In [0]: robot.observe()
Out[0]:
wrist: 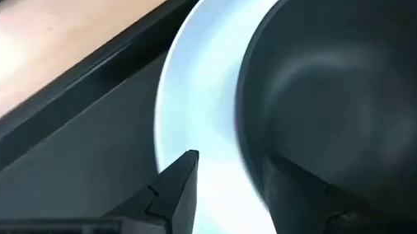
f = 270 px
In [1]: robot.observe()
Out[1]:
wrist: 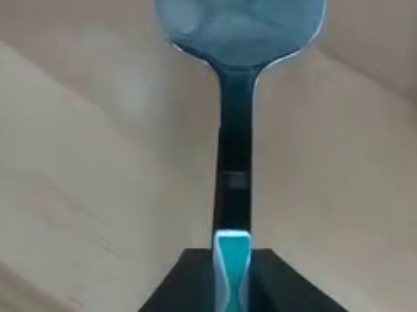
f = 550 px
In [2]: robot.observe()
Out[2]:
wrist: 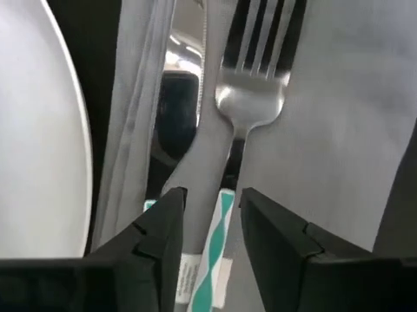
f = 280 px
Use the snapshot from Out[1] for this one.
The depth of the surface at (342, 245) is 12.1cm.
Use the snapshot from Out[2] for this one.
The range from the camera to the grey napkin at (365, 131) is 11.8cm.
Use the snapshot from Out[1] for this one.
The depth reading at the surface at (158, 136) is 11.7cm.
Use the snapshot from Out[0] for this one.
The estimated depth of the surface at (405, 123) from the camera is 16.0cm.
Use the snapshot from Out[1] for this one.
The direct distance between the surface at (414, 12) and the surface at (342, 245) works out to 5.1cm.
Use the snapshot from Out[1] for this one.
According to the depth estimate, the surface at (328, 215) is 12.0cm from the camera.
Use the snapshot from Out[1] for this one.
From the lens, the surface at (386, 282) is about 12.3cm away.
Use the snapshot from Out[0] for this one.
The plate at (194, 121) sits 17.9cm from the camera.
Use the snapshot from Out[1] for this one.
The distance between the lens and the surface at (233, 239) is 10.0cm.
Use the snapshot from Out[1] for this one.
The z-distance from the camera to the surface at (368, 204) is 11.9cm.
